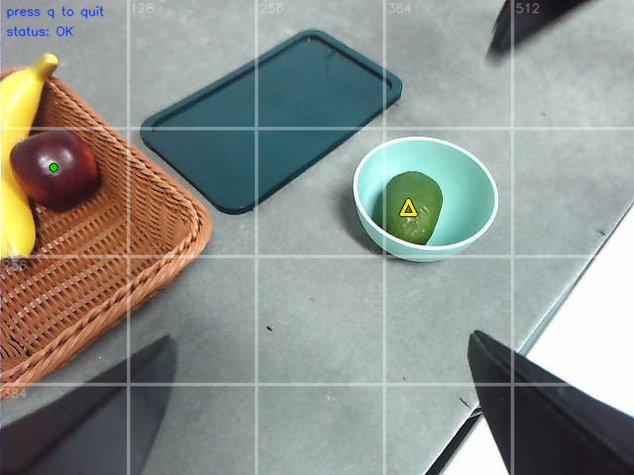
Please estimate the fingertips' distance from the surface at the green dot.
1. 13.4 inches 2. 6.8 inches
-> 1. 13.4 inches
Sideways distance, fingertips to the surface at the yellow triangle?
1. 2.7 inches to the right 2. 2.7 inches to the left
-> 1. 2.7 inches to the right
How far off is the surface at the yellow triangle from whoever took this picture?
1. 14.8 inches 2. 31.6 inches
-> 1. 14.8 inches
